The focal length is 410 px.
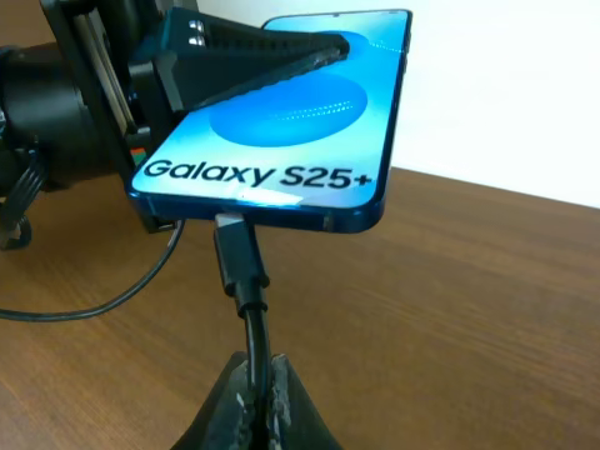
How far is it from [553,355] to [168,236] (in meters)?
0.462

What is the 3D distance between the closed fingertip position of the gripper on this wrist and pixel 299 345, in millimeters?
321

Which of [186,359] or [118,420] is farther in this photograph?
[186,359]

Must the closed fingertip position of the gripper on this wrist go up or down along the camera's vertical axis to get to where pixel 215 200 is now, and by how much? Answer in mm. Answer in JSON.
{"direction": "up", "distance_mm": 41}

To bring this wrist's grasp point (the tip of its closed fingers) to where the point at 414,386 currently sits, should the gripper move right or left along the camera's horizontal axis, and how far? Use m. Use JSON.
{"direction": "right", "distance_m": 0.106}

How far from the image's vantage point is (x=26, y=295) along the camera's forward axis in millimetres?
508

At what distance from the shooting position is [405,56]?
0.161 meters

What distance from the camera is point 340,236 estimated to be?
0.520m

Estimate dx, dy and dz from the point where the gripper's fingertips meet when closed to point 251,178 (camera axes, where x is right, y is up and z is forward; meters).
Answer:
(-0.005, 0.048, 0.019)

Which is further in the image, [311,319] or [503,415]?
[311,319]

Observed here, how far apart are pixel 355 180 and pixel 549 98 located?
444mm

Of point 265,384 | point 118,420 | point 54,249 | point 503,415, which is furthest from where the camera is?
point 54,249

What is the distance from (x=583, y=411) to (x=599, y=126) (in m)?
0.286

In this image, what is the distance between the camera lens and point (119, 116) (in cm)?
14.6

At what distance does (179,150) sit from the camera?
0.422 feet

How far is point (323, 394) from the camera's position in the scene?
36.2 cm

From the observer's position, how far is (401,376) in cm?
36.7

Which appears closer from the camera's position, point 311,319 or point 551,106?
point 311,319

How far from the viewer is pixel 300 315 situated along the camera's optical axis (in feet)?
1.416

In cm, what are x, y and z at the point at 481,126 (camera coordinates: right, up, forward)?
(21.8, 11.9, 50.9)

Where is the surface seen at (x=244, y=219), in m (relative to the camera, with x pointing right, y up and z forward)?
(-0.015, 0.001, 0.106)

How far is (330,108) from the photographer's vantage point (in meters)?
0.136

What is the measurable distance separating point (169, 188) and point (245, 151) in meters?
0.026

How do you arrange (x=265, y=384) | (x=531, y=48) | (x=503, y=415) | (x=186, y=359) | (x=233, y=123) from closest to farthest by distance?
(x=265, y=384), (x=233, y=123), (x=503, y=415), (x=186, y=359), (x=531, y=48)

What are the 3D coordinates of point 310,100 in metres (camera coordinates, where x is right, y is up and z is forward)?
(0.003, 0.043, 0.142)

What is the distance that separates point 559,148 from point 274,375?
50.9 cm

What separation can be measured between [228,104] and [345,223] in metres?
0.074
